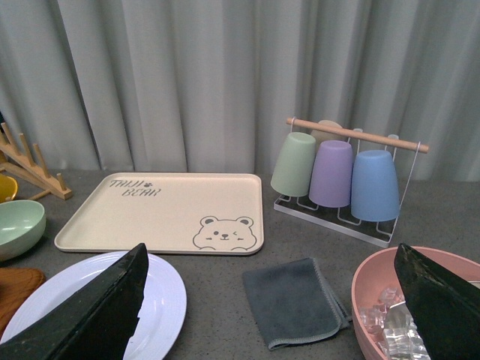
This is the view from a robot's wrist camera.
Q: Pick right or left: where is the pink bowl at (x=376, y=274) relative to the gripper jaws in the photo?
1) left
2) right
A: 2)
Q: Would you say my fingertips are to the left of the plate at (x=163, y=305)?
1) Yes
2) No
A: 2)
